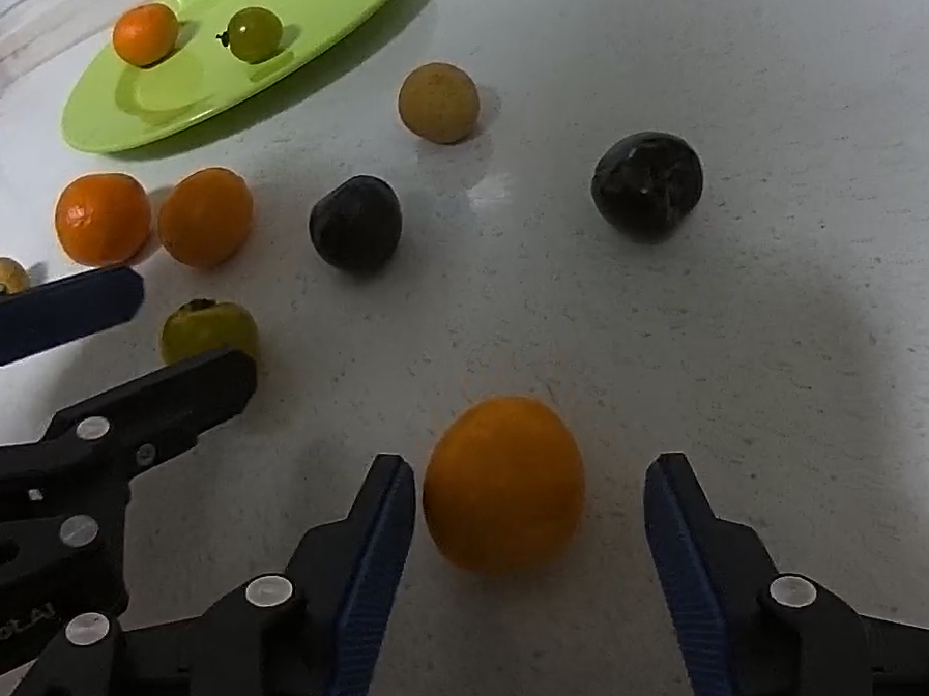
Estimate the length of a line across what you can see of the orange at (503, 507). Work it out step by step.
Real span ≈ 3.4 cm
Edge pixels: (503, 398), (503, 572)
Span in the image = 572 - 398 = 174 px
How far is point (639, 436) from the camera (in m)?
0.140
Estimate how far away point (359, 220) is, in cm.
16.8
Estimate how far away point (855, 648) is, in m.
0.061
